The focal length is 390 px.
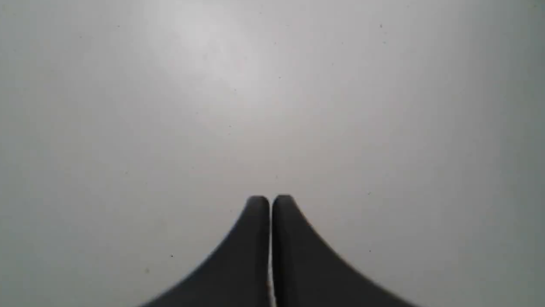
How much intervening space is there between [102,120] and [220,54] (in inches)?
3.18

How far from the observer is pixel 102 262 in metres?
0.221

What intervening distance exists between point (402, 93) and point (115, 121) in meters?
0.193

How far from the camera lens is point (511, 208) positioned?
295 mm

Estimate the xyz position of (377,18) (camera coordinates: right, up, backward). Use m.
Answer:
(0.074, 0.096, -0.273)

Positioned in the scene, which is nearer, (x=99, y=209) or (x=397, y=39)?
(x=99, y=209)

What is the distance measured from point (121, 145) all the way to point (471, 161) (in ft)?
0.791

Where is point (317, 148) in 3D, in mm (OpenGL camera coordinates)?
(30, 3, -258)

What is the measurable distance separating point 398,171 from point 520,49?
14.7cm

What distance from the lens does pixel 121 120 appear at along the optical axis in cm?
22.7

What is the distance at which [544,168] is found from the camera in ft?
1.001

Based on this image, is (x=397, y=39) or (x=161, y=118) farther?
(x=397, y=39)

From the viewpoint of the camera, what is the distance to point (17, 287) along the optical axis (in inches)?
8.24

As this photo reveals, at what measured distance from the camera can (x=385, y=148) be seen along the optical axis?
10.68 inches

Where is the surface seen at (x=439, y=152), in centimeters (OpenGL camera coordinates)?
(11.9, 0.1, -28.2)

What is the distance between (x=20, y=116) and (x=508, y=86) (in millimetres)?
333

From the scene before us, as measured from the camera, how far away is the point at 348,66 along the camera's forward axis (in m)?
0.266

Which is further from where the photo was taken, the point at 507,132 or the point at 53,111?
the point at 507,132

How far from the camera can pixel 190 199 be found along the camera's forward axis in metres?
0.235

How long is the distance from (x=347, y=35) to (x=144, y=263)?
195mm

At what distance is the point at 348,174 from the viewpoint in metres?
0.263
